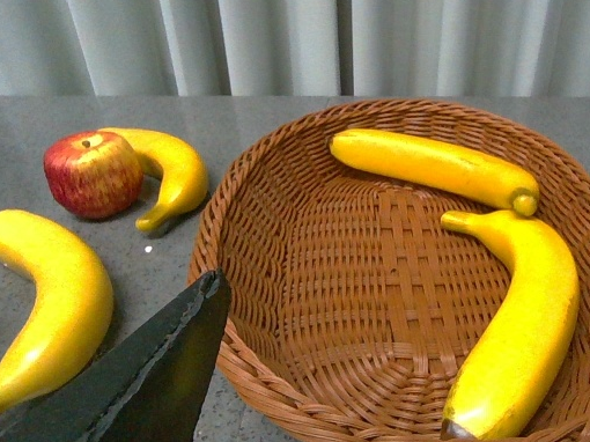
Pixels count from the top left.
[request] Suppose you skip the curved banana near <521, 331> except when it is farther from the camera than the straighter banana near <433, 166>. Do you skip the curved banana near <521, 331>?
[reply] Yes
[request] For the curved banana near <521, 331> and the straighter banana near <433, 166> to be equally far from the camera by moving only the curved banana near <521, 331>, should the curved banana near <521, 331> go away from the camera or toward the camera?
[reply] Away from the camera
